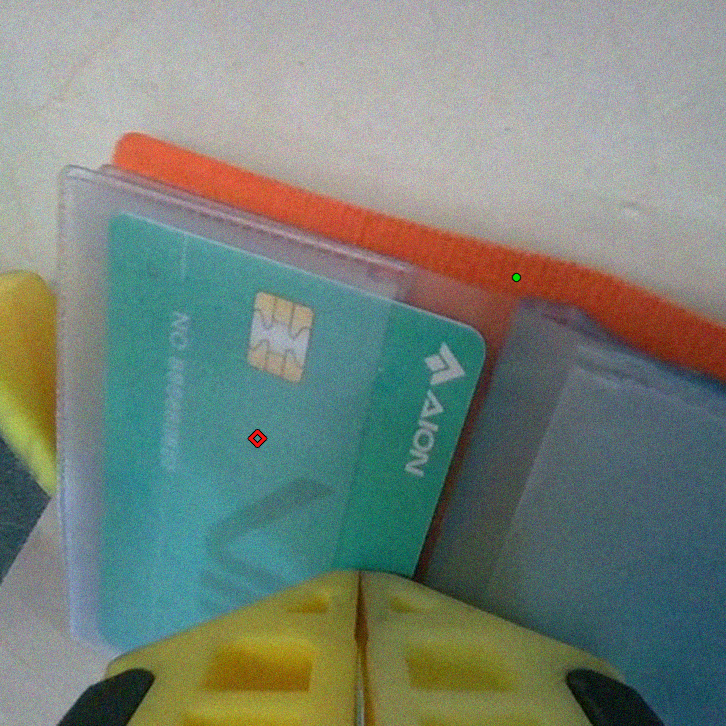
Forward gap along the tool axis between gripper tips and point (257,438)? about 0.008m
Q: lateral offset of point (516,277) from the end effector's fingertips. right 0.018m
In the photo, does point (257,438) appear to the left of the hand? yes
